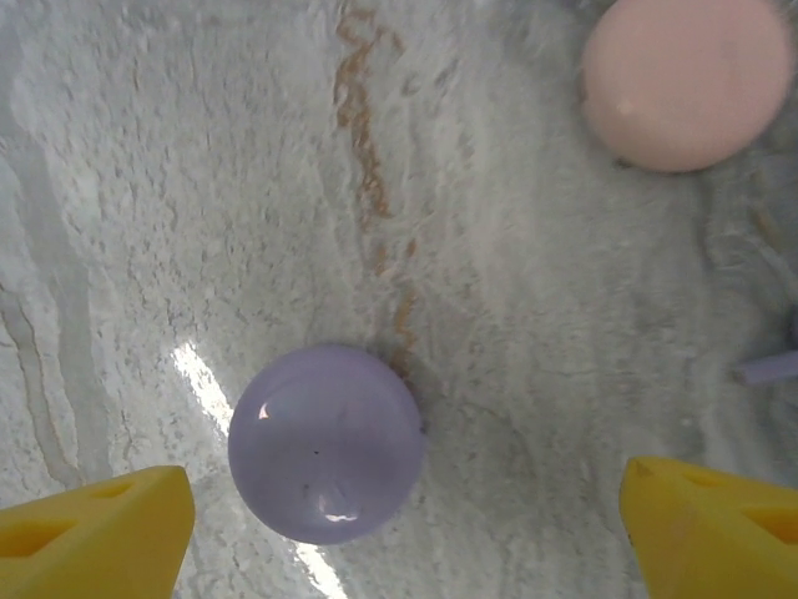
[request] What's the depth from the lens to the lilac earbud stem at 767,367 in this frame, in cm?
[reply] 12.7 centimetres.
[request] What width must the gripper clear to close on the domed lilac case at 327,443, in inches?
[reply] 1.9 inches.
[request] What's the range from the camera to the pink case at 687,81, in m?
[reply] 0.117 metres.
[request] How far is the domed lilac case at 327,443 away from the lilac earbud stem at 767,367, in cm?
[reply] 11.6 centimetres.
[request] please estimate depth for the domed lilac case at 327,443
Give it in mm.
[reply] 118 millimetres.
